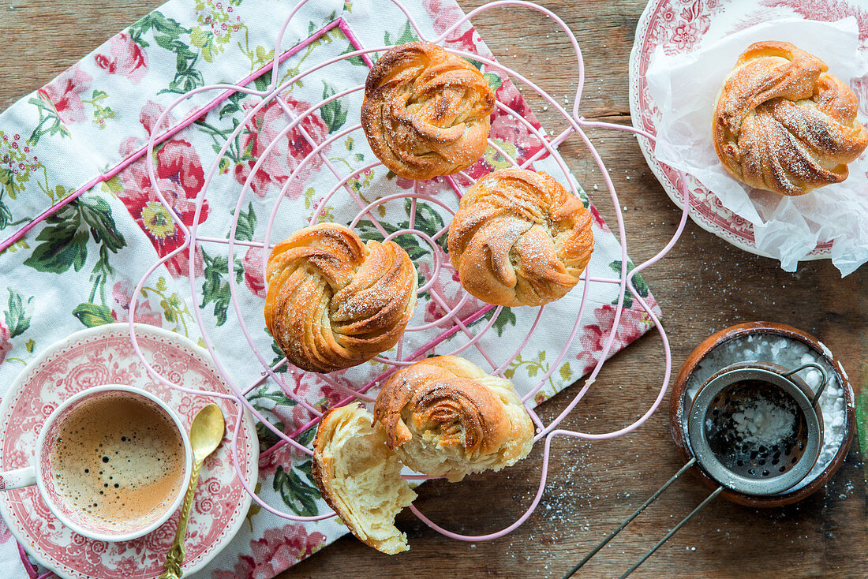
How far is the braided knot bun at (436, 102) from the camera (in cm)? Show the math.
Edges: (426, 41), (426, 180)
Physical span ≈ 8.0 cm
Span in pixels = 180 - 41 = 139 px
Focal length ≈ 1700 px
Distance from the camera = focal length * physical span / span in pixels = 1700 * 8.0 / 139 = 97.8 cm
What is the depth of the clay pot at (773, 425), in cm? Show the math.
Edges: (670, 413), (854, 413)
Physical span ≈ 11.2 cm
Span in pixels = 854 - 670 = 184 px
Distance from the camera = focal length * physical span / span in pixels = 1700 * 11.2 / 184 = 103.5 cm
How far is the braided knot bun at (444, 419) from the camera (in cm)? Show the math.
Edges: (373, 421), (532, 421)
Physical span ≈ 8.9 cm
Span in pixels = 532 - 373 = 159 px
Distance from the camera = focal length * physical span / span in pixels = 1700 * 8.9 / 159 = 95.2 cm
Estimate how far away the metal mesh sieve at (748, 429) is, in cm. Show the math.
Edges: (688, 429), (823, 429)
Physical span ≈ 8.2 cm
Span in pixels = 823 - 688 = 135 px
Distance from the camera = focal length * physical span / span in pixels = 1700 * 8.2 / 135 = 103.3 cm
